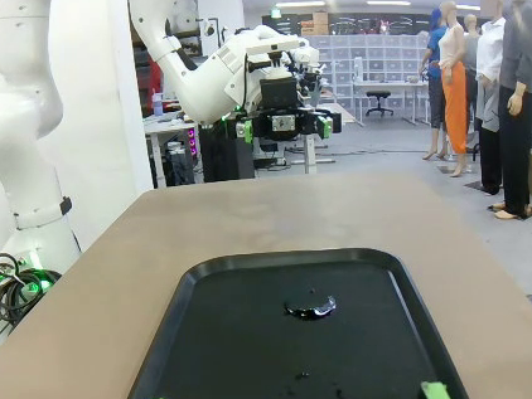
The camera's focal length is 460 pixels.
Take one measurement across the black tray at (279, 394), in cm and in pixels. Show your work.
Actual span ≈ 25.5 cm
Edges: (140, 373), (449, 356)
Span in the image = √((449 - 140)² + (373 - 356)²) = 309 px
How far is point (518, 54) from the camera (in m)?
2.35
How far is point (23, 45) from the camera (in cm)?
68.8
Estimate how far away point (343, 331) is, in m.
0.41
